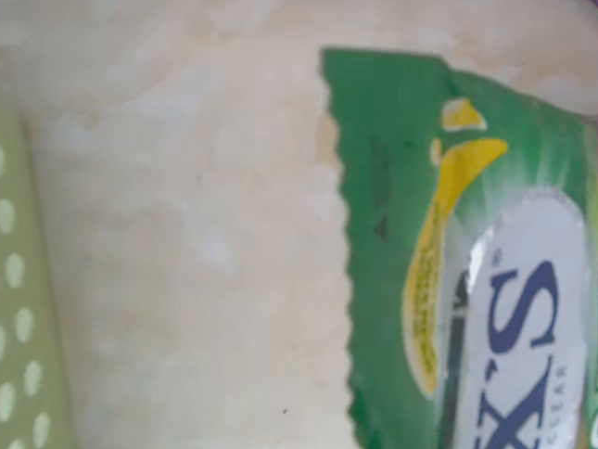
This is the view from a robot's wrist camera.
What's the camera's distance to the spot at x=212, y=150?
214 millimeters

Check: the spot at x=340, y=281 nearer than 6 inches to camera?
No

